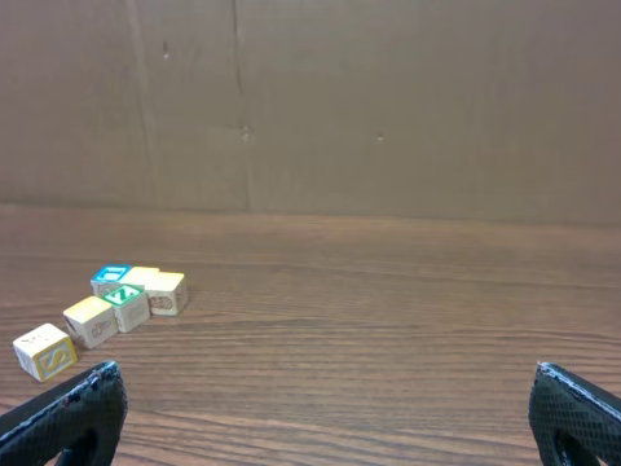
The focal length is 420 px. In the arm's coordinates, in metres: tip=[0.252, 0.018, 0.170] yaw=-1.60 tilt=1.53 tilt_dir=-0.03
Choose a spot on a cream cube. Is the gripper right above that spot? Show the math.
Cream cube: at (45, 350)
Spot straight below the gripper: below the image
Offset right in the image: about -0.222 m
Offset up in the image: about 0.182 m
Image right, in the arm's axes = (cos(yaw), sin(yaw)) = (cos(-1.60), sin(-1.60)) = (-0.029, -1.000)
Image up, in the arm's axes = (-sin(yaw), cos(yaw)) = (1.000, -0.029)
Move = offset right * image right + offset up * image up = -0.222 * (-0.029, -1.000) + 0.182 * (1.000, -0.029) = (0.188, 0.217) m
Goal = tip + move = (0.252, 0.018) + (0.188, 0.217) = (0.440, 0.235) m
Distance to move = sqrt(0.188^2 + 0.217^2) = 0.287 m
Lined up (within 0.02 m)? 0.287 >= 0.02, so no
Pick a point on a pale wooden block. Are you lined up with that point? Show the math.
Pale wooden block: at (166, 289)
Spot straight below the gripper: below the image
Offset right in the image: about -0.156 m
Offset up in the image: about 0.266 m
Image right, in the arm's axes = (cos(yaw), sin(yaw)) = (cos(-1.60), sin(-1.60)) = (-0.029, -1.000)
Image up, in the arm's axes = (-sin(yaw), cos(yaw)) = (1.000, -0.029)
Move = offset right * image right + offset up * image up = -0.156 * (-0.029, -1.000) + 0.266 * (1.000, -0.029) = (0.271, 0.148) m
Goal = tip + move = (0.252, 0.018) + (0.271, 0.148) = (0.523, 0.166) m
Distance to move = sqrt(0.271^2 + 0.148^2) = 0.309 m
Lined up (within 0.02 m)? 0.309 >= 0.02, so no
